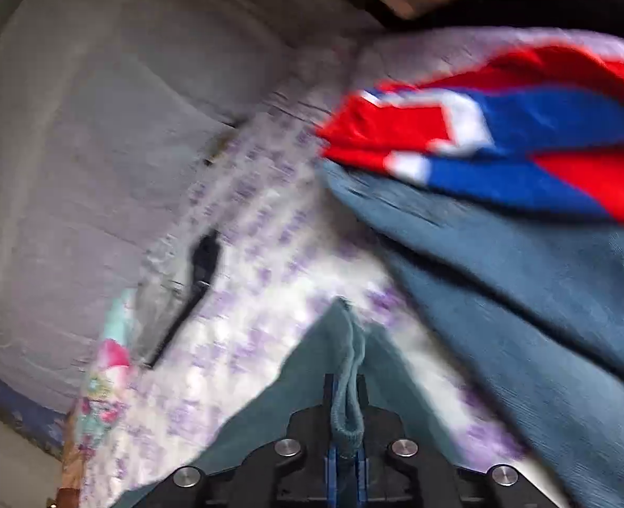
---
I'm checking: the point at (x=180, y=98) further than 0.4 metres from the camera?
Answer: yes
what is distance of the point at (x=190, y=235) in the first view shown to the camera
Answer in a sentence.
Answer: The distance from the camera to the point at (x=190, y=235) in the first view shown comes out to 0.758 metres.
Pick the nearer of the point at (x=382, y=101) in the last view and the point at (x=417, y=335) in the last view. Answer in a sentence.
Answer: In the depth comparison of the point at (x=382, y=101) in the last view and the point at (x=417, y=335) in the last view, the closer one is the point at (x=417, y=335) in the last view.
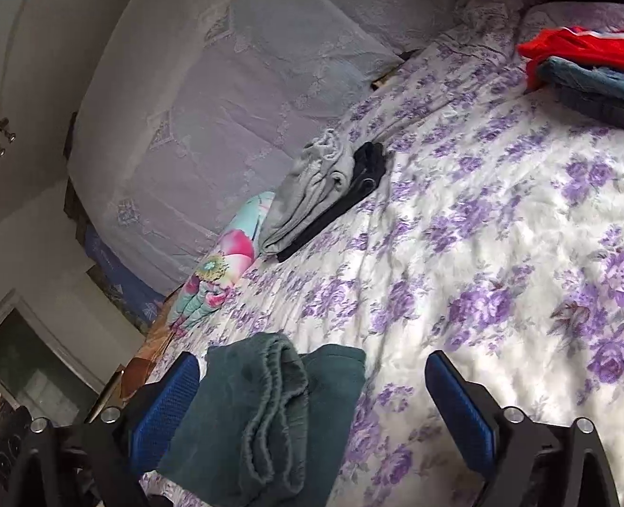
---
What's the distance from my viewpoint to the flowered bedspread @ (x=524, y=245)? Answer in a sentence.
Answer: The photo places the flowered bedspread @ (x=524, y=245) at a depth of 0.133 metres.
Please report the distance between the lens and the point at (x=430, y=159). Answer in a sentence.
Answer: The depth of the point at (x=430, y=159) is 0.351 metres.
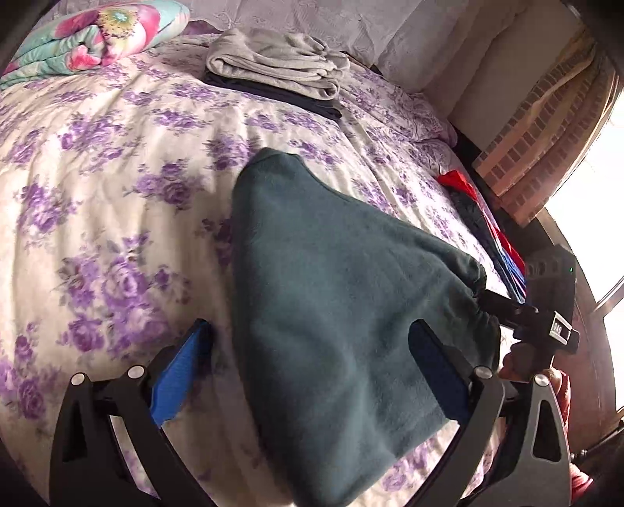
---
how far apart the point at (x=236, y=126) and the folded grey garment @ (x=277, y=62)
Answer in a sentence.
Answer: A string stretched from the point at (x=236, y=126) to the folded grey garment @ (x=277, y=62) would measure 0.172 metres.
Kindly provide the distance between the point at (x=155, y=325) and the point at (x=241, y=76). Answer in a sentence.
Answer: The distance from the point at (x=155, y=325) to the point at (x=241, y=76) is 0.367 metres.
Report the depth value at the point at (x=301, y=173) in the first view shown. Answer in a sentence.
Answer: From the lens, the point at (x=301, y=173) in the first view shown is about 0.529 metres away.
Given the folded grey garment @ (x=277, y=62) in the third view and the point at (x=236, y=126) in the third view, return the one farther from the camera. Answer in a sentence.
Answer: Comparing how far the folded grey garment @ (x=277, y=62) in the third view and the point at (x=236, y=126) in the third view are from the camera, the farther is the folded grey garment @ (x=277, y=62) in the third view.
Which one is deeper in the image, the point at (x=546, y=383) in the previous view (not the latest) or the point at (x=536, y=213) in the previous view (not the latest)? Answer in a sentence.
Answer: When the point at (x=536, y=213) in the previous view (not the latest) and the point at (x=546, y=383) in the previous view (not the latest) are compared by camera distance, the farther is the point at (x=536, y=213) in the previous view (not the latest).
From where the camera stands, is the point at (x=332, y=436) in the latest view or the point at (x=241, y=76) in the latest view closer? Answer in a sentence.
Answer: In the depth comparison of the point at (x=332, y=436) in the latest view and the point at (x=241, y=76) in the latest view, the closer one is the point at (x=332, y=436) in the latest view.
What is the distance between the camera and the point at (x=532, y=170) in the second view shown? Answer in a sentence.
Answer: The estimated depth of the point at (x=532, y=170) in the second view shown from the camera is 0.167 metres.
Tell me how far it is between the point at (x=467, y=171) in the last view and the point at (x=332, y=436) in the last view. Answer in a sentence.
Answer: The actual distance between the point at (x=467, y=171) in the last view and the point at (x=332, y=436) in the last view is close to 0.892 metres.
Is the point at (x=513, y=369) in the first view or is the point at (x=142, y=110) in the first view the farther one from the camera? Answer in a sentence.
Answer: Between the point at (x=513, y=369) in the first view and the point at (x=142, y=110) in the first view, the more distant from the lens is the point at (x=142, y=110) in the first view.
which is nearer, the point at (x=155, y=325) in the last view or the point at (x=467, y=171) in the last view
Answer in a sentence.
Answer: From the camera's viewpoint, the closer of the point at (x=155, y=325) in the last view and the point at (x=467, y=171) in the last view is the point at (x=155, y=325) in the last view.
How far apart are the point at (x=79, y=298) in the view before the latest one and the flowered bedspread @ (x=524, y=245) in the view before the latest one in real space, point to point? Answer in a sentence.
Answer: The point at (x=79, y=298) in the view before the latest one and the flowered bedspread @ (x=524, y=245) in the view before the latest one sit about 2.278 metres from each other.
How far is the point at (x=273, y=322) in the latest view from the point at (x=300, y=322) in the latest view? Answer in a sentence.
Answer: The point at (x=273, y=322) in the latest view and the point at (x=300, y=322) in the latest view are 0.012 metres apart.
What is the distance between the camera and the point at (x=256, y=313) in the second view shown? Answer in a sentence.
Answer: Relative to the camera, the point at (x=256, y=313) in the second view shown sits at a depth of 0.472 metres.
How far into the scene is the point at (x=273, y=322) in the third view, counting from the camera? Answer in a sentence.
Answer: Along the camera's viewing axis, the point at (x=273, y=322) in the third view is 0.097 metres out.
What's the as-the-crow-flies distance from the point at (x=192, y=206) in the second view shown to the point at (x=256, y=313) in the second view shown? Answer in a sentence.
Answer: From the point at (x=192, y=206) in the second view shown to the point at (x=256, y=313) in the second view shown it is 0.779 metres.
